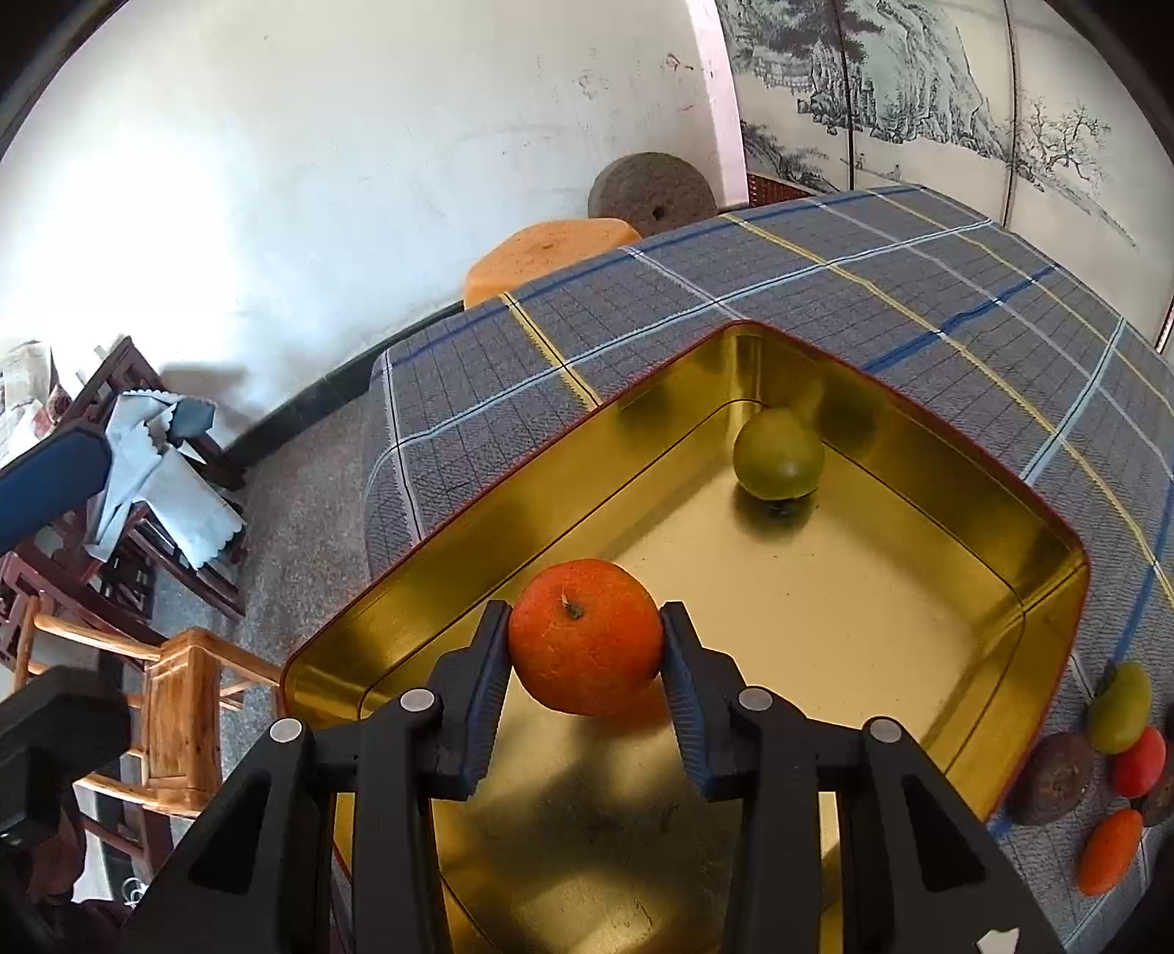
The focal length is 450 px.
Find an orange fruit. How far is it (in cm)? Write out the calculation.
Location: (585, 624)
Edges: (508, 637), (662, 637)
Size in pixels = 662 − 508 = 154 px
Real size ≈ 3.7 cm
Distance = focal length × real size / size in pixels = 450 × 3.7 / 154 = 10.8 cm
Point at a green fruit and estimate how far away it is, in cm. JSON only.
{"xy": [776, 448], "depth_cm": 15.5}
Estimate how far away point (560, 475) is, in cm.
16.8
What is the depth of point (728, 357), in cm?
18.2
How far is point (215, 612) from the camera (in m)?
1.103
